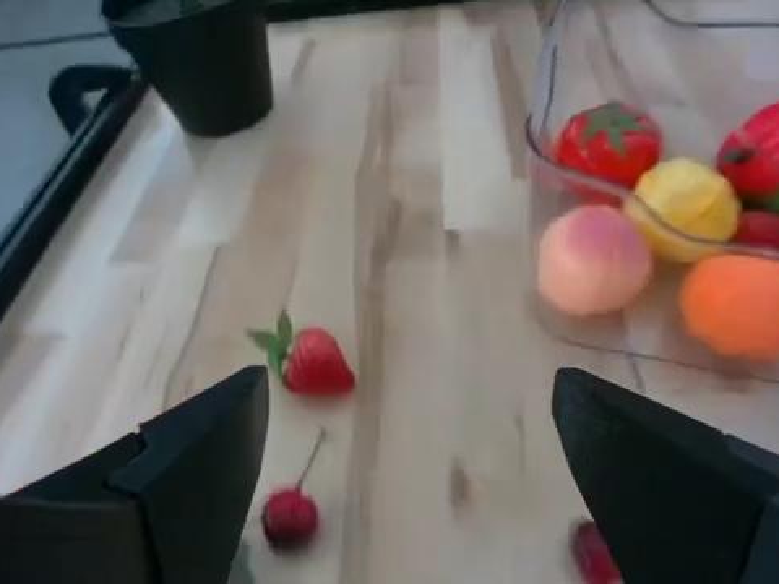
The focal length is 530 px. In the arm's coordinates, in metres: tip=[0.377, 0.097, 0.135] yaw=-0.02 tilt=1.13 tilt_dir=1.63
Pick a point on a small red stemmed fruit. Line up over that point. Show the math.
Small red stemmed fruit: pixel (289, 519)
Spot straight below the gripper: (448, 578)
Offset right in the picture ≈ -0.059 m
Offset up in the picture ≈ 0.018 m
Picture right, in the arm's axes = (cos(yaw), sin(yaw)) = (cos(-0.02), sin(-0.02)) = (1.000, -0.020)
Picture up, in the arm's axes = (-sin(yaw), cos(yaw)) = (0.020, 1.000)
Move = offset right × picture right + offset up × picture up = -0.059 × (1.000, -0.020) + 0.018 × (0.020, 1.000) = (-0.059, 0.019) m
Target = tip + move = (0.377, 0.097) + (-0.059, 0.019) = (0.318, 0.116) m
Distance to move = √((-0.059)² + 0.019²) = 0.062 m
Lined up to begin with (within 0.02 m)? 0.062 ≥ 0.02, so no
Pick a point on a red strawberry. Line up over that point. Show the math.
Red strawberry: pixel (770, 229)
Spot straight below the gripper: (448, 578)
Offset right in the picture ≈ 0.166 m
Offset up in the picture ≈ 0.131 m
Picture right, in the arm's axes = (cos(yaw), sin(yaw)) = (cos(-0.02), sin(-0.02)) = (1.000, -0.020)
Picture up, in the arm's axes = (-sin(yaw), cos(yaw)) = (0.020, 1.000)
Move = offset right × picture right + offset up × picture up = 0.166 × (1.000, -0.020) + 0.131 × (0.020, 1.000) = (0.169, 0.128) m
Target = tip + move = (0.377, 0.097) + (0.169, 0.128) = (0.546, 0.225) m
Distance to move = √(0.169² + 0.128²) = 0.212 m
Lined up to begin with (within 0.02 m)? 0.212 ≥ 0.02, so no
